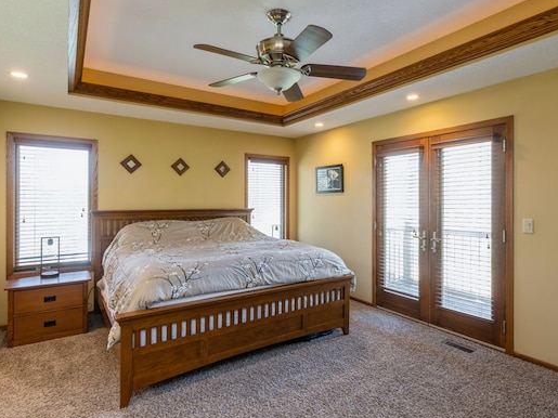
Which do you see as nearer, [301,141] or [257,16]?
[257,16]

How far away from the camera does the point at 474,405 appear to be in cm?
229

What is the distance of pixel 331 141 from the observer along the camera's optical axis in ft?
17.2

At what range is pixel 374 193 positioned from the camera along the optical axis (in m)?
4.51

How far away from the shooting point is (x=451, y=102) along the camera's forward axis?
3.58 m

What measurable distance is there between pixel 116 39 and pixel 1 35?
0.90m

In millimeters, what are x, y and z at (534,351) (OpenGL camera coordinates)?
(2264, -1261, -2902)

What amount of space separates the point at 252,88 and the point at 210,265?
2516 millimetres

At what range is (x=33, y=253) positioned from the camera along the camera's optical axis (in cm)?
406

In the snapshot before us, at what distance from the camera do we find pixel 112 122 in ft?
14.6

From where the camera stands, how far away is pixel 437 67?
2921 mm

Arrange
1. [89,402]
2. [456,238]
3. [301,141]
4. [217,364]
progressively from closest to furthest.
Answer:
1. [89,402]
2. [217,364]
3. [456,238]
4. [301,141]

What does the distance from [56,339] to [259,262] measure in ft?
7.36

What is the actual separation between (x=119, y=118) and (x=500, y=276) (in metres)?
4.76

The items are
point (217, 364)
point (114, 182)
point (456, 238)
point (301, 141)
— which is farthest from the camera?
point (301, 141)

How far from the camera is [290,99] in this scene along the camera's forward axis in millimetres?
3088

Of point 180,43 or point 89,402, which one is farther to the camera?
point 180,43

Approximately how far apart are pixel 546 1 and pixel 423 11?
80cm

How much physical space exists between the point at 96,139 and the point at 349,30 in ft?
10.8

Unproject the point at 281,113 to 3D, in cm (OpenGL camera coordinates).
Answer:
(4, 145, -511)

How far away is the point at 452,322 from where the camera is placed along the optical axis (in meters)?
3.56

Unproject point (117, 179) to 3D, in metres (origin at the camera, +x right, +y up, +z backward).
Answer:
(-2.09, 0.39, -4.46)
